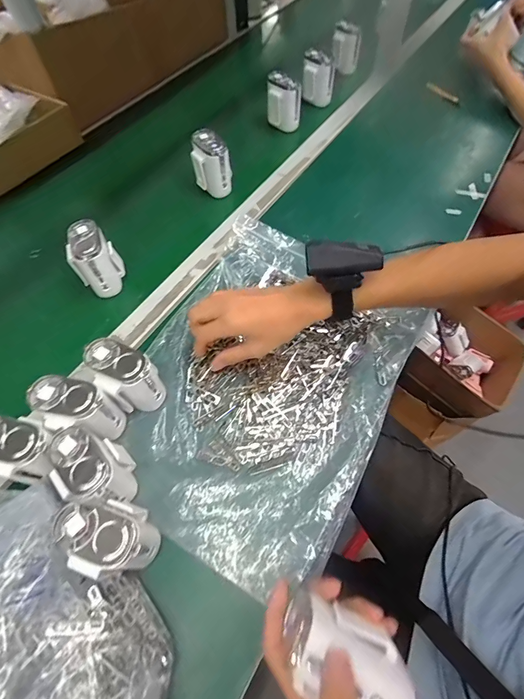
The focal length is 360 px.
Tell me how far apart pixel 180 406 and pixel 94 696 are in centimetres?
24.4

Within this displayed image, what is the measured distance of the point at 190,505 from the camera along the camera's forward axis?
357 mm

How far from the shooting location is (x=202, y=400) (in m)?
0.416

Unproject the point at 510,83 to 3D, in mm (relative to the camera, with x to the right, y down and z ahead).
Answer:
(498, -533, 713)

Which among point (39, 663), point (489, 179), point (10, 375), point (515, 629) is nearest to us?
point (39, 663)

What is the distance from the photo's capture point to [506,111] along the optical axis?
0.741 m

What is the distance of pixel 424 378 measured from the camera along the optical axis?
913 millimetres

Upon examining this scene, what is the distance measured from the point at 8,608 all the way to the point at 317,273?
0.389 m

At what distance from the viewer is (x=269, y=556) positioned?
333mm

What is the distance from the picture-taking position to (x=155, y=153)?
0.808 m

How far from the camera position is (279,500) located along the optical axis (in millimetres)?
361

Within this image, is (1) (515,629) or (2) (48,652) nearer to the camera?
(2) (48,652)

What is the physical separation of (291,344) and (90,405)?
234 mm

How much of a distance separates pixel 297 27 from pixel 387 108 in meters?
0.841

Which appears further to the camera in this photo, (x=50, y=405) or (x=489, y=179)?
(x=489, y=179)

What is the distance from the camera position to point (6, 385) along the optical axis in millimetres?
797

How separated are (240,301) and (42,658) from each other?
0.339 metres

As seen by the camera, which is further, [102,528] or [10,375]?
[10,375]

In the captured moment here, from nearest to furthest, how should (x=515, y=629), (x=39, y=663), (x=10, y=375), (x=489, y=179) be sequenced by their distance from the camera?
(x=39, y=663), (x=515, y=629), (x=489, y=179), (x=10, y=375)

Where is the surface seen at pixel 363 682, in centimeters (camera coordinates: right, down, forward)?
(6.4, 21.2, 22.7)

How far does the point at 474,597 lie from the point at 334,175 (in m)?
0.756

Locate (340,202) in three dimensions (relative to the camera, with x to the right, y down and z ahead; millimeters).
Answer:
(184, -346, 840)

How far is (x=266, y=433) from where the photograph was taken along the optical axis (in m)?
0.394
